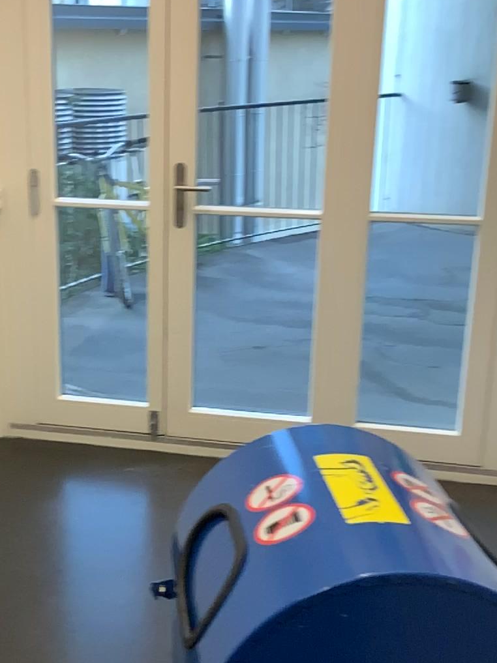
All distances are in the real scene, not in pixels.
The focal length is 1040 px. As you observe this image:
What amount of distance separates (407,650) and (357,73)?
273 centimetres

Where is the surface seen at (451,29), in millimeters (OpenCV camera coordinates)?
(658, -988, 3481)

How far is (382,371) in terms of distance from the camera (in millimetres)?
4594

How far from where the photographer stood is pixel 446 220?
362 centimetres

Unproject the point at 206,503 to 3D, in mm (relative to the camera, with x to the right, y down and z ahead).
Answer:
(-49, 201, 1208)

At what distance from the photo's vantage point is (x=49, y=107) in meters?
3.82

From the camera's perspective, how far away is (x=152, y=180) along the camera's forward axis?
12.2ft

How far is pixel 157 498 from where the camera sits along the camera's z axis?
357 centimetres

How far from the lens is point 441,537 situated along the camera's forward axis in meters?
1.03

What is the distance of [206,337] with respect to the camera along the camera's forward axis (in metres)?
4.60

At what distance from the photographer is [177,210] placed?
12.2 ft

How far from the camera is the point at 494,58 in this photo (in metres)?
3.45

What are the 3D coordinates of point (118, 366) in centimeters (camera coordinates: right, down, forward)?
(-53, 14, 420)
